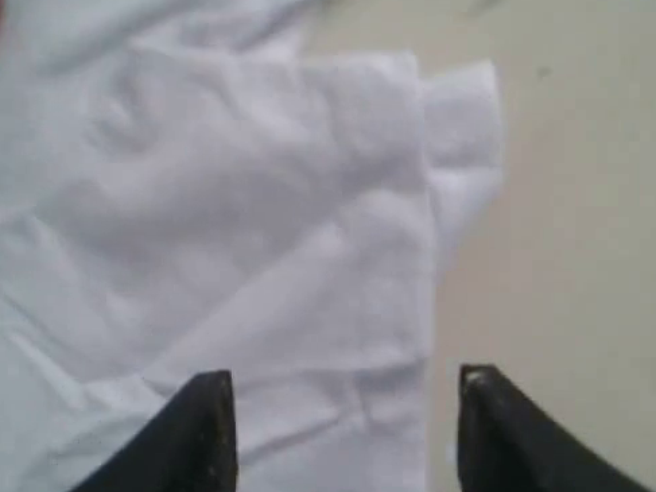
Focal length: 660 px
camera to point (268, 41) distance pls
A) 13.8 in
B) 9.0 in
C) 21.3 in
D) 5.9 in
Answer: B)
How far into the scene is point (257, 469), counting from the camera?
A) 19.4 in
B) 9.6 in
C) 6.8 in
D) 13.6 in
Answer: B)
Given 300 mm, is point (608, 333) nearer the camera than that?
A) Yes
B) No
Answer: A)
